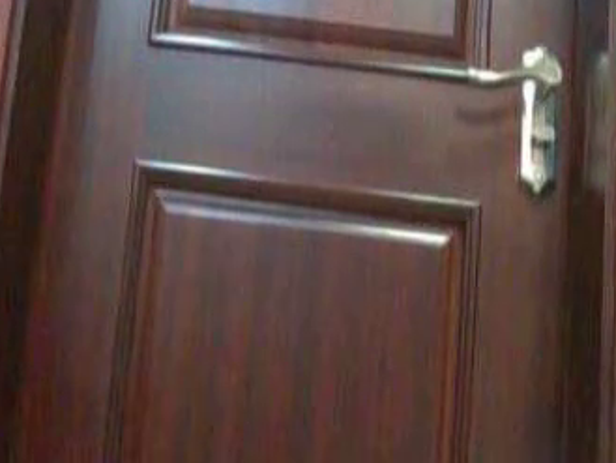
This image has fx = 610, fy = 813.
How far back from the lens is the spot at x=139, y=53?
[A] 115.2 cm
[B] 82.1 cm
[B] 82.1 cm

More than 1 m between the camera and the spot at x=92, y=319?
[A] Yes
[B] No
[B] No

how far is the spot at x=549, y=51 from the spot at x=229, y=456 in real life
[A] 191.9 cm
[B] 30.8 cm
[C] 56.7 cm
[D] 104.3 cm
[C] 56.7 cm

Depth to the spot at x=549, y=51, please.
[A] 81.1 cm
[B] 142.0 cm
[A] 81.1 cm

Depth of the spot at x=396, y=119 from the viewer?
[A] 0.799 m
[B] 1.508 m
[A] 0.799 m

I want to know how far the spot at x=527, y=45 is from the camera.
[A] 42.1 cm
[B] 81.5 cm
[B] 81.5 cm

